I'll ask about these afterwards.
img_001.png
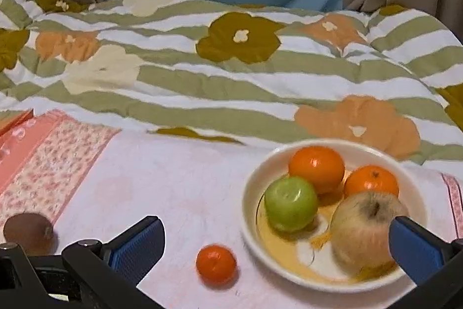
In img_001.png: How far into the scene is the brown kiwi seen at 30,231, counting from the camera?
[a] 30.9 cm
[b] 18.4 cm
a
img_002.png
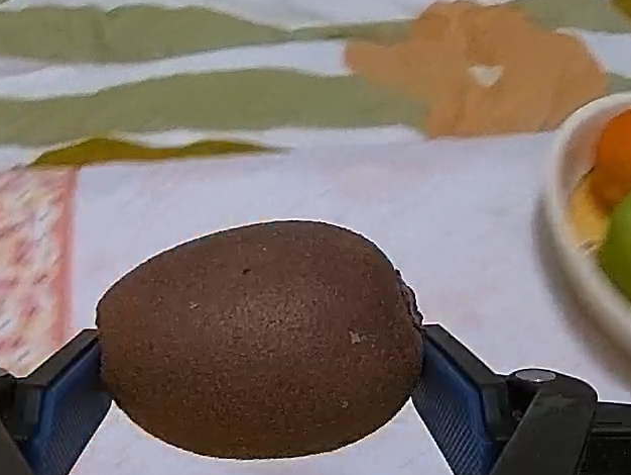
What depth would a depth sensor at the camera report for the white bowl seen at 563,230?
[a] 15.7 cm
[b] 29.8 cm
b
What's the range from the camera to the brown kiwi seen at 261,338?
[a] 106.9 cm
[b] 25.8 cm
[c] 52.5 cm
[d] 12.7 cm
d
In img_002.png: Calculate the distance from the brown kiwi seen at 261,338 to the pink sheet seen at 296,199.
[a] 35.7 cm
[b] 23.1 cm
b
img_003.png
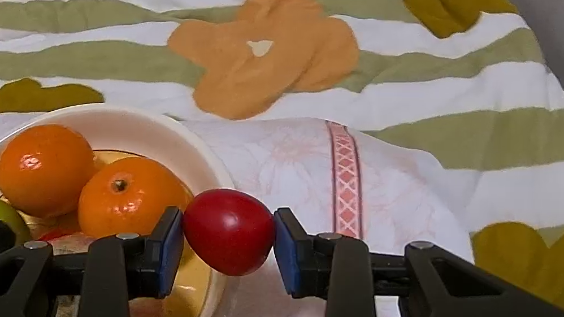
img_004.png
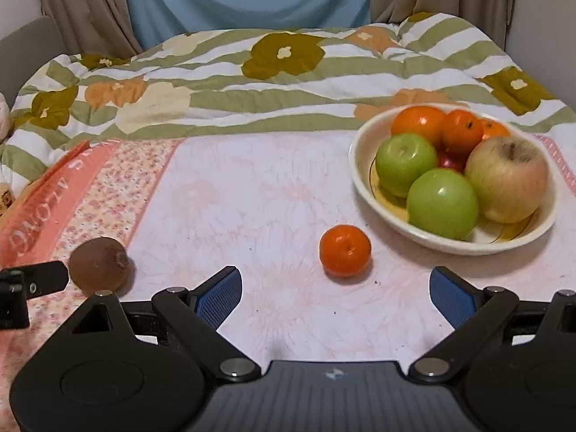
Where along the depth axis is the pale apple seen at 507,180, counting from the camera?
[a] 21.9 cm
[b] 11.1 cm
a
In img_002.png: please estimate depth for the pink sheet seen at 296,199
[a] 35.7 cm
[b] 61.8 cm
a
